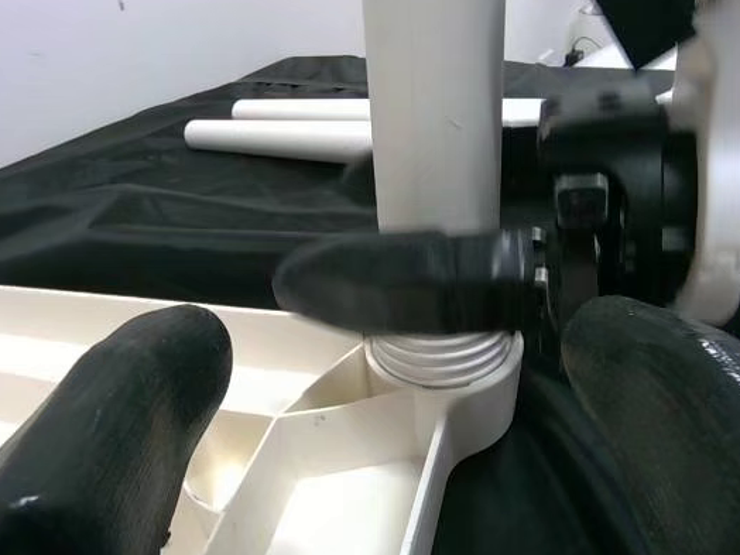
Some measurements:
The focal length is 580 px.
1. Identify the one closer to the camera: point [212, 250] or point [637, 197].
point [637, 197]
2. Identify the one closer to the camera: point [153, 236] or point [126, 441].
point [126, 441]
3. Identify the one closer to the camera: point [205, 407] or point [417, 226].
point [205, 407]
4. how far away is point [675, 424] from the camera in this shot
approximately 2.8 inches
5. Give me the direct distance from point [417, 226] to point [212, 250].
approximately 6.8 inches
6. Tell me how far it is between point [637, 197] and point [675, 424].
approximately 2.8 inches
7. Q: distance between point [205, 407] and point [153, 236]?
approximately 10.1 inches
